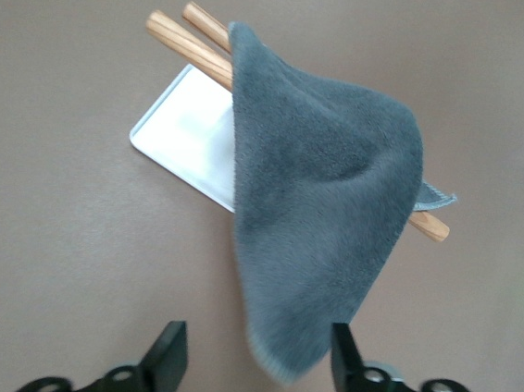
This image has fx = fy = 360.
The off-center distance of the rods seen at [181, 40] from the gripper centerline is 1.9 inches left.
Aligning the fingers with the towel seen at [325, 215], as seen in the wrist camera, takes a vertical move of 2.0 inches up.
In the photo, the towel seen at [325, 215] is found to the right of the gripper.
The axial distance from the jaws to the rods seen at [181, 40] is 2.2 inches.
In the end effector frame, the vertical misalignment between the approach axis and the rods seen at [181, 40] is 6.0 inches up.
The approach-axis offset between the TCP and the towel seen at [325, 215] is 1.9 inches.
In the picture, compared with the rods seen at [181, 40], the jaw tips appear lower.
